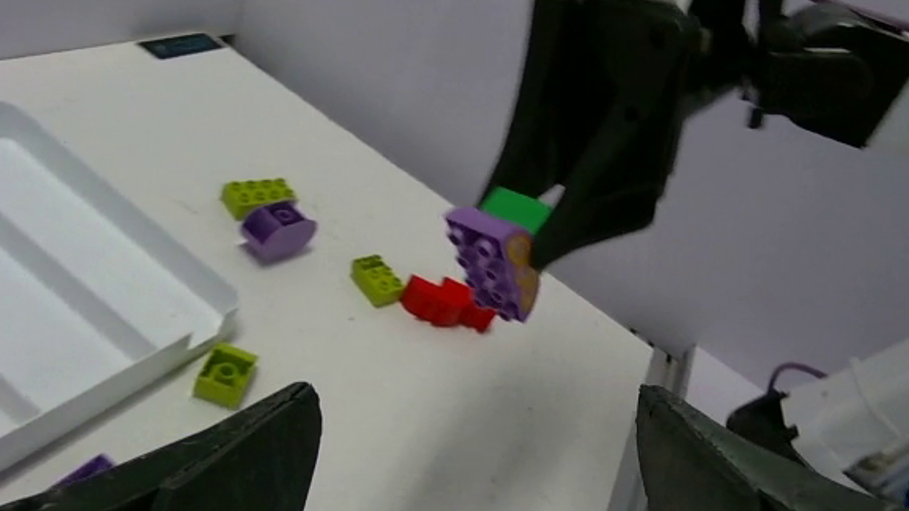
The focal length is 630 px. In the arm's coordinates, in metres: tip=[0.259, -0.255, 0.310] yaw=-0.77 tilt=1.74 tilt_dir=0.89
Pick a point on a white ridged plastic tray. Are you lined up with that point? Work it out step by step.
White ridged plastic tray: at (107, 304)
Going straight down, the gripper lands: below the image
Error right in the image: about -0.169 m
Error up in the image: about 0.236 m
Image right, in the arm's axes = (cos(yaw), sin(yaw)) = (cos(-0.77), sin(-0.77)) = (0.718, -0.696)
Image up, in the arm's axes = (-sin(yaw), cos(yaw)) = (0.696, 0.718)
Move = error right * image right + error up * image up = -0.169 * (0.718, -0.696) + 0.236 * (0.696, 0.718) = (0.043, 0.287) m
Target = tip + move = (0.259, -0.255) + (0.043, 0.287) = (0.302, 0.032) m
Length of the move = sqrt(0.043^2 + 0.287^2) = 0.290 m
Lined up (within 0.02 m)? 0.290 >= 0.02, so no
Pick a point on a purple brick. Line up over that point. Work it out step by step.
Purple brick: at (277, 233)
Going straight down, the gripper lands: below the image
Error right in the image: about -0.089 m
Error up in the image: about 0.365 m
Image right, in the arm's axes = (cos(yaw), sin(yaw)) = (cos(-0.77), sin(-0.77)) = (0.718, -0.696)
Image up, in the arm's axes = (-sin(yaw), cos(yaw)) = (0.696, 0.718)
Move = error right * image right + error up * image up = -0.089 * (0.718, -0.696) + 0.365 * (0.696, 0.718) = (0.190, 0.324) m
Target = tip + move = (0.259, -0.255) + (0.190, 0.324) = (0.449, 0.069) m
Length of the move = sqrt(0.190^2 + 0.324^2) = 0.376 m
Lined up before moving (within 0.02 m)? 0.376 >= 0.02, so no
